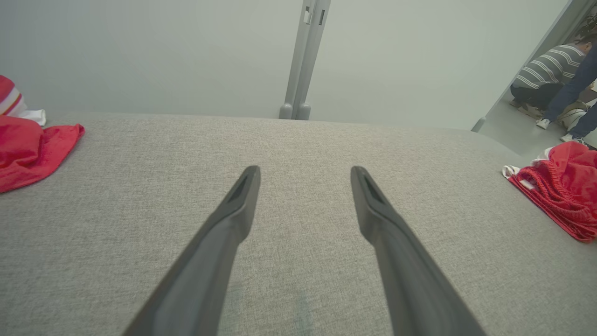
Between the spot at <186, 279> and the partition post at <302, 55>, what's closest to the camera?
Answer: spot at <186, 279>
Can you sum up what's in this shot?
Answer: Two dark gripper fingers reach over a grey surface with red fabric at the left and right edges, a pale partition behind it, and people partly visible at the upper right.
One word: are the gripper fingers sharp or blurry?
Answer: Blurry
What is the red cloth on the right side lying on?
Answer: It's lying on the flat grey speckled surface.
